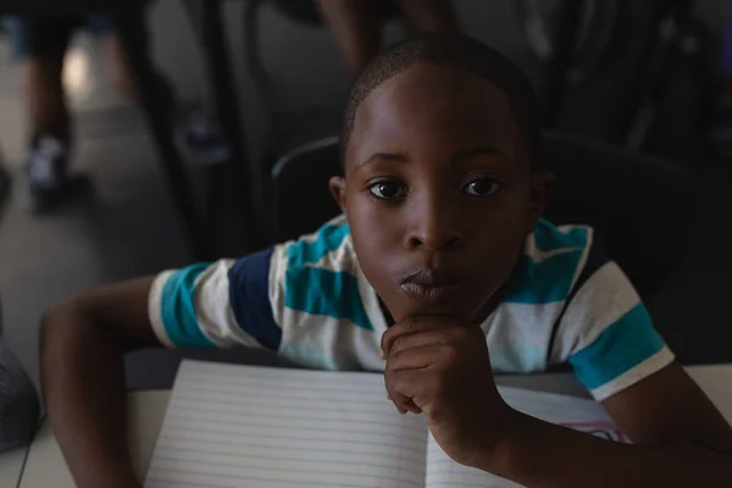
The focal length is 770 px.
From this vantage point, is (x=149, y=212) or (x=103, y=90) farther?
(x=103, y=90)

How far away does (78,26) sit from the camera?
83.2 inches

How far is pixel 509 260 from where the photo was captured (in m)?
0.67

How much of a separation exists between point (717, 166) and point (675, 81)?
1.16 feet

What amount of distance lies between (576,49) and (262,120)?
3.10 ft

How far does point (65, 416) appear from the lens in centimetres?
74

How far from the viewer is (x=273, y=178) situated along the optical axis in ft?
3.09

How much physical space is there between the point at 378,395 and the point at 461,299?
6.6 inches

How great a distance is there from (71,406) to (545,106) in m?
1.34

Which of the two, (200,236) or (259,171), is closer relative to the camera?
(200,236)

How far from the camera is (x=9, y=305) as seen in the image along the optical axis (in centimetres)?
182

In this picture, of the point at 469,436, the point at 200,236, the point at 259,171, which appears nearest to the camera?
the point at 469,436

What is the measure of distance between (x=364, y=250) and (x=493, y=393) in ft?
0.55

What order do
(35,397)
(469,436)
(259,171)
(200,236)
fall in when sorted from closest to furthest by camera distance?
(469,436) → (35,397) → (200,236) → (259,171)

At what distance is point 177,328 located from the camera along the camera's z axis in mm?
819

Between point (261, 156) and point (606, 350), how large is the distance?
1.53 m

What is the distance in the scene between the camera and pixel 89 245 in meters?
1.96

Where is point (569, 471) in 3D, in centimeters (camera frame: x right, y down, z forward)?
(17, 19, 65)

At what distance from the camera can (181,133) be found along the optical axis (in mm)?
2180

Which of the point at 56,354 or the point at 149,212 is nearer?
the point at 56,354

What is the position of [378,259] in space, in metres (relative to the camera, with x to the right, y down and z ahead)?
(0.01, 0.01, 0.67)

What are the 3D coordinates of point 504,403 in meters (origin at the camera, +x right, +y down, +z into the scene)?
(0.11, 0.13, 0.64)

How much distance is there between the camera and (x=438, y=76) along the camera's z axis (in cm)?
65
